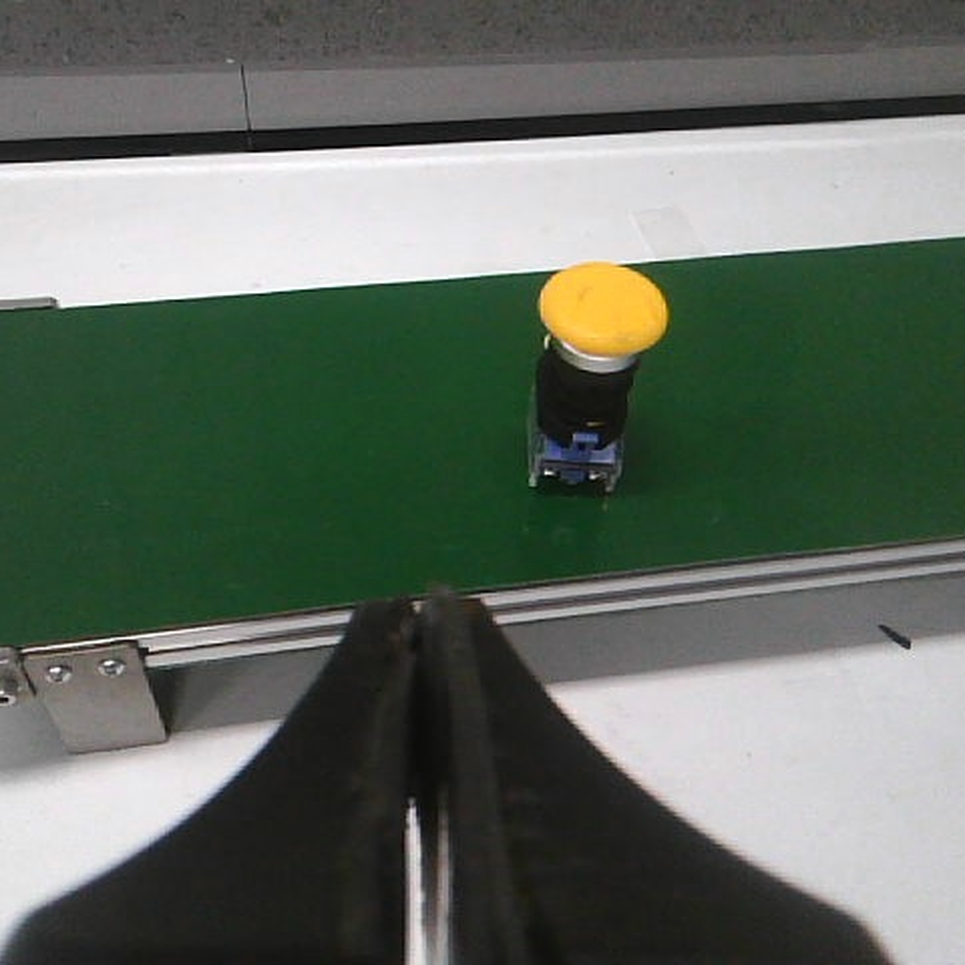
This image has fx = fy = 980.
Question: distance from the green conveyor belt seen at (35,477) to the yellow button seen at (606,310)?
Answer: 0.198 metres

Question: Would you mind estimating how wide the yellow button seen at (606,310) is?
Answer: 0.036 metres

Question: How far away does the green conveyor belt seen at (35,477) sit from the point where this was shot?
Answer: 0.337 metres

